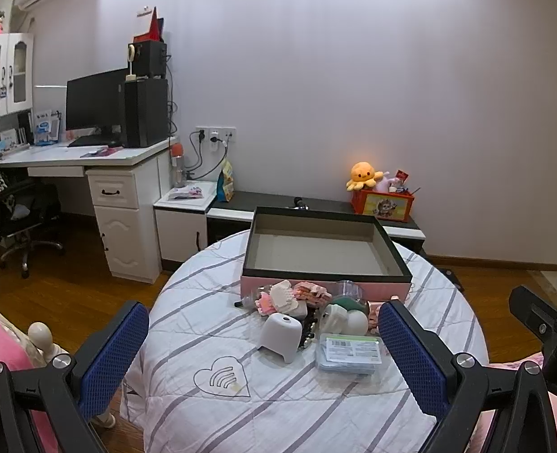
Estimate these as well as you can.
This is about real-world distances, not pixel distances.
From the spot at pixel (59, 171) to the spot at pixel (135, 255) it is 0.6 meters.
The Euclidean distance from the spot at pixel (123, 114) to the spot at pixel (249, 37) measures 0.8 meters.
Of the spot at pixel (167, 250) and the spot at pixel (123, 114), the shallower in depth is the spot at pixel (123, 114).
Of the spot at pixel (435, 93) and the spot at pixel (59, 171), the camera is farther from the spot at pixel (435, 93).
